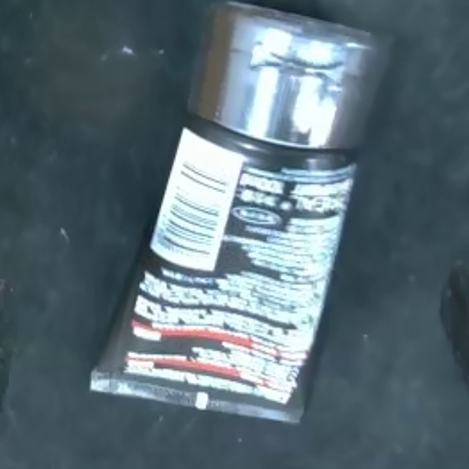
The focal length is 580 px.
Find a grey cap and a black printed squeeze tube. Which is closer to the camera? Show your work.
Grey cap: at (290, 65), depth ≈ 13.3 cm
Black printed squeeze tube: at (219, 317), depth ≈ 17.9 cm
Depths: 13.3 < 17.9
Closer: grey cap
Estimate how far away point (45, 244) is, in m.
0.192
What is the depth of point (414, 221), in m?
0.187
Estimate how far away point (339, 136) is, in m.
0.142
